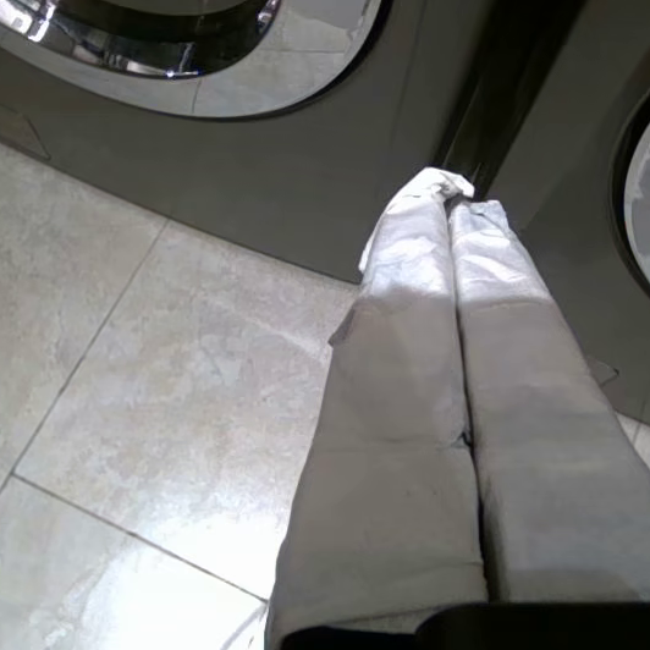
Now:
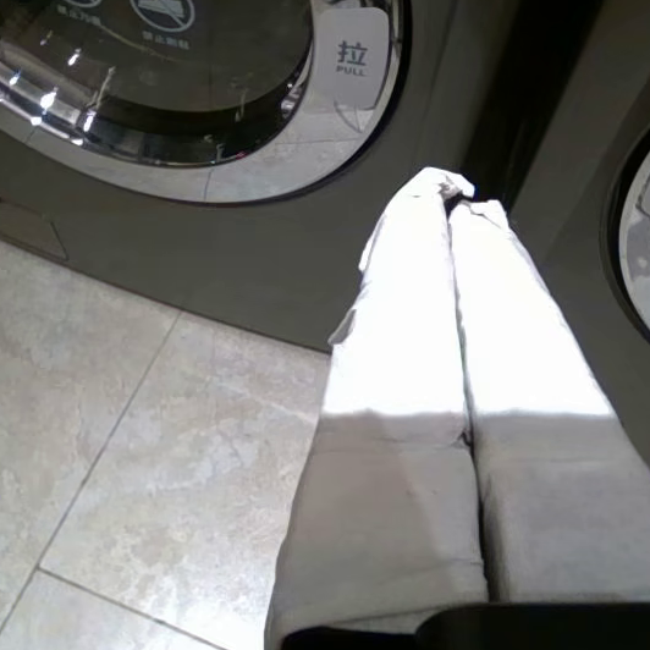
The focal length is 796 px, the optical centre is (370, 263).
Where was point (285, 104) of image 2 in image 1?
[262, 16]
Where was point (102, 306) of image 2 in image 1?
[86, 209]
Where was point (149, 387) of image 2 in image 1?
[132, 298]
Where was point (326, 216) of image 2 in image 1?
[320, 135]
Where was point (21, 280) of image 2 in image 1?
[3, 177]
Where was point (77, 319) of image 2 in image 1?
[60, 222]
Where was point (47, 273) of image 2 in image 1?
[30, 171]
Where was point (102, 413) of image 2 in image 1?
[82, 322]
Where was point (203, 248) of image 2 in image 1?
[184, 160]
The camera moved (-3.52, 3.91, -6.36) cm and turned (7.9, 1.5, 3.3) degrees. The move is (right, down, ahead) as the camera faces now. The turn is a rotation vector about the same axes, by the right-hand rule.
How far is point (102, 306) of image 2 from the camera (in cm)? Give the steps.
In image 1: (86, 209)
Lens distortion: small
Without the rotation = (86, 209) rotated by (-7.9, -1.5, -3.3) degrees = (62, 336)
Disparity in x = 62 − 102 = -40 px
Pixels from centre = 62 − 370 = -308 px
Depth = (focal length × move right − pixels from centre × move ahead) ÷ disparity = (796 × (-3.52) − (-308) × (-6.36)) ÷ (-40) = (-2801.92 − 1958.88) ÷ (-40) = -4760.8 ÷ (-40) = 119.0 cm
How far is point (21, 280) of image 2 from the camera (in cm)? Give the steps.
In image 1: (3, 177)
Lens distortion: small
Without the rotation = (3, 177) rotated by (-7.9, -1.5, -3.3) degrees = (-22, 309)
Disparity in x = -22 − 21 = -43 px
Pixels from centre = -22 − 370 = -392 px
Depth = (focal length × move right − pixels from centre × move ahead) ÷ disparity = (796 × (-3.52) − (-392) × (-6.36)) ÷ (-43) = (-2801.92 − 2493.12) ÷ (-43) = -5295.04 ÷ (-43) = 123.1 cm
